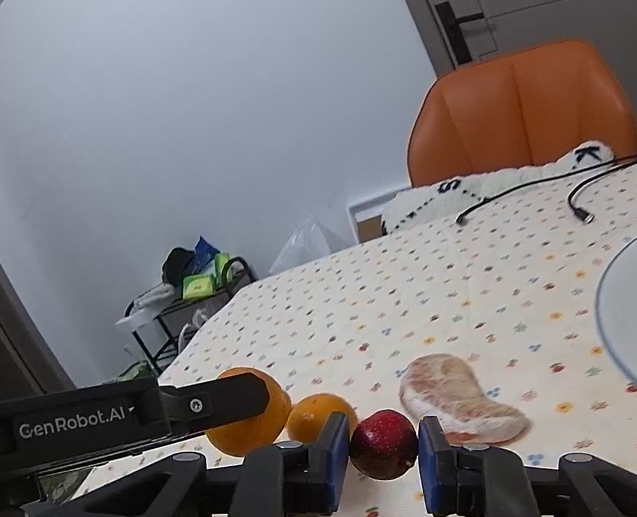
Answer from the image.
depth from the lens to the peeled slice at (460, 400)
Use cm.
22.3 cm
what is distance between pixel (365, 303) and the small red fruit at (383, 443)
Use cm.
29.7 cm
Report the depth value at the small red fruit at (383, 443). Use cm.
12.2 cm
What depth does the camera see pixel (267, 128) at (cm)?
180.6 cm
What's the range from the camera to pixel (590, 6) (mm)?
1301 mm
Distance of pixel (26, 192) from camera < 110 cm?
no
